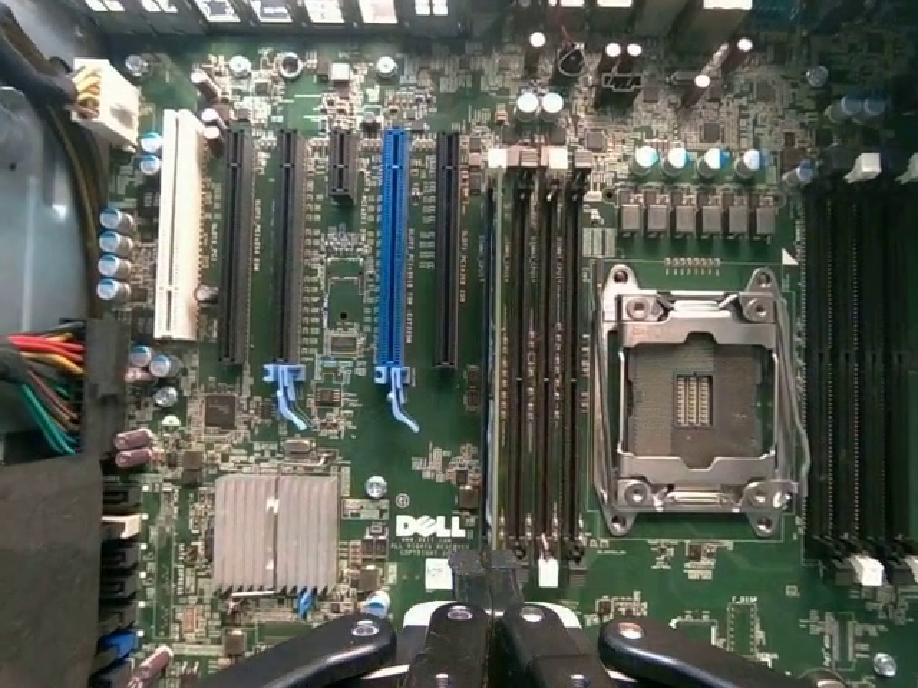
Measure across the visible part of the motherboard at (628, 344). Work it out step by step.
True size ≈ 30.0 cm
Endpoints: (132, 345), (907, 344)
Size in pixels = √((907 − 132)² + (345 − 344)²) = 775 px
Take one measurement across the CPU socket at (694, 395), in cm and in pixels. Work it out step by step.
True size ≈ 8.4 cm
Endpoints: (694, 291), (694, 512)
Size in pixels = 512 − 291 = 221 px
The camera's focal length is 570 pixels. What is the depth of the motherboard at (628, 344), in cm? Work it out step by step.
Depth = focal length × true size / size in pixels = 570 × 30.0 / 775 = 22.1 cm
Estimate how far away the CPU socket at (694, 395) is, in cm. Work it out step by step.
Depth = focal length × true size / size in pixels = 570 × 8.4 / 221 = 21.7 cm
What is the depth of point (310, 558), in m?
0.21
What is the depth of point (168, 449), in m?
0.22
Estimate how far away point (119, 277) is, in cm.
21.8
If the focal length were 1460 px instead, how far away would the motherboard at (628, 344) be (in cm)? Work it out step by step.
Depth = focal length × true size / size in pixels = 1460 × 30.0 / 775 = 56.5 cm
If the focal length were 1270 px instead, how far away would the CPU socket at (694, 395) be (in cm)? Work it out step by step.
Depth = focal length × true size / size in pixels = 1270 × 8.4 / 221 = 48.3 cm
